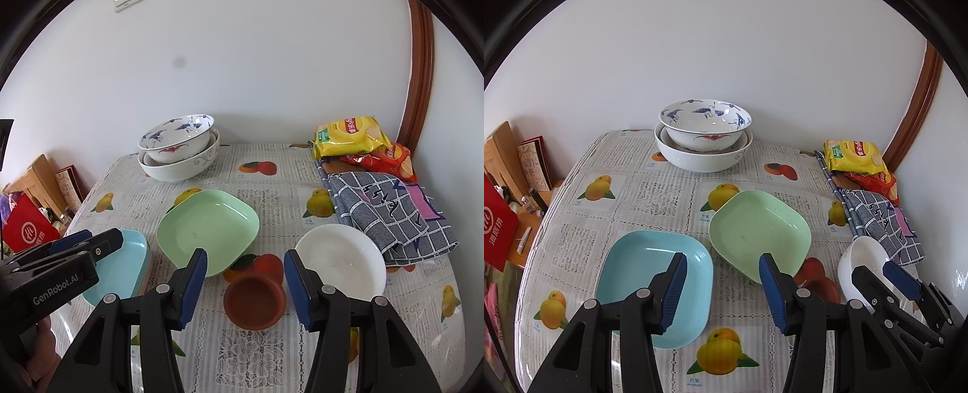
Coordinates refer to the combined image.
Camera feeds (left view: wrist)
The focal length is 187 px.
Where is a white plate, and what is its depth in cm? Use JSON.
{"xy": [343, 256], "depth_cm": 22.9}
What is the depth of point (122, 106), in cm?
41.7
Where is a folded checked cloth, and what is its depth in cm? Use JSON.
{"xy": [390, 212], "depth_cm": 26.3}
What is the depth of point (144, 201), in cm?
36.3
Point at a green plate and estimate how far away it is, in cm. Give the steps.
Position in the image: (209, 228)
Endpoints: (171, 263), (241, 201)
Span in the image = √((241 - 171)² + (263 - 201)²) = 94 px
Actual span ≈ 15.0 cm
Depth = focal length · actual span / span in the image = 187 · 15.0 / 94 = 29.8 cm
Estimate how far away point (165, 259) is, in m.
0.268
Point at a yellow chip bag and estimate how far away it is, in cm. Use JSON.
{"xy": [347, 135], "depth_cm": 35.0}
